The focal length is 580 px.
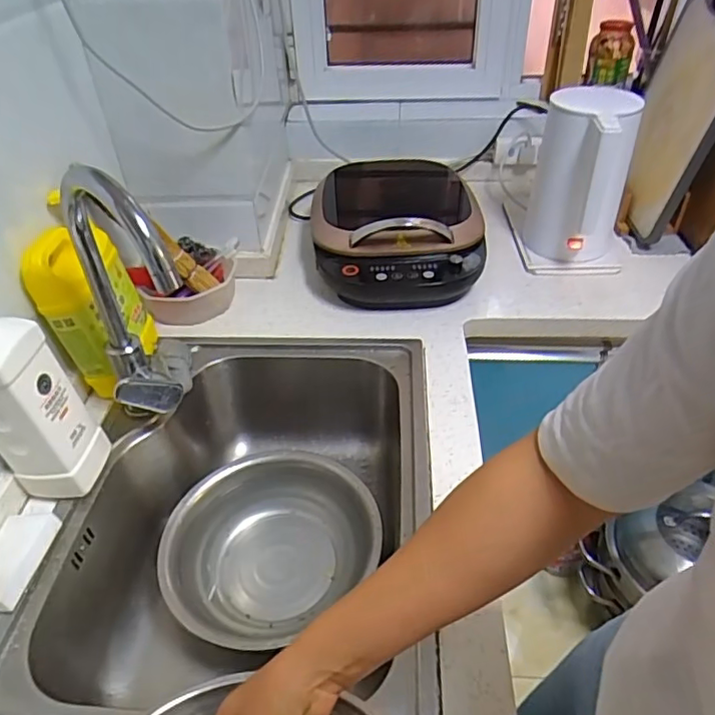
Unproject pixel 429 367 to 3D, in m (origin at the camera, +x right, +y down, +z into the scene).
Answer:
(0.103, 0.014, 0.830)

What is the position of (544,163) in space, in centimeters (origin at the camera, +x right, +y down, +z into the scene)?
(33.2, -34.5, 102.8)

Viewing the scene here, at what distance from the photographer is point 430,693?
0.509 m

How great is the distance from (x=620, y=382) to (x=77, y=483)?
1.905ft

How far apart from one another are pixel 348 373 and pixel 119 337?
329 mm

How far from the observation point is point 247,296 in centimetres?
97.0

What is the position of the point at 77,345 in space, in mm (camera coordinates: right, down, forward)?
(-349, -14, 720)

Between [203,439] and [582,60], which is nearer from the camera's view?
[203,439]

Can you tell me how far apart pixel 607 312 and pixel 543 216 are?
23.9 cm

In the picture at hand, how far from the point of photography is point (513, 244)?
3.541ft

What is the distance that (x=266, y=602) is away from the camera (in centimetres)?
74.0

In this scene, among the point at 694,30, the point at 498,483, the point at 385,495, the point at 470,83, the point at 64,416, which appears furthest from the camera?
the point at 470,83

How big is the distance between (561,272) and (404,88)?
56.9cm

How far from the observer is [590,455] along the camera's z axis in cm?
33.3

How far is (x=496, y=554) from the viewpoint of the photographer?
370 millimetres

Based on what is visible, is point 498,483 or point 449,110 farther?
point 449,110

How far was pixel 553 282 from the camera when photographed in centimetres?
97.6

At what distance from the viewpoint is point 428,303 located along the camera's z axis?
924 mm

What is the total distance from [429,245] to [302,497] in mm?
439

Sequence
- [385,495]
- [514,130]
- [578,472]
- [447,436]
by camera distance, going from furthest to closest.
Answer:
[514,130]
[385,495]
[447,436]
[578,472]

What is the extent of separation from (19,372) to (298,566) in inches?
16.67

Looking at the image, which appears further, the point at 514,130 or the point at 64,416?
the point at 514,130

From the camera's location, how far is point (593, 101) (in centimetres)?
87.9
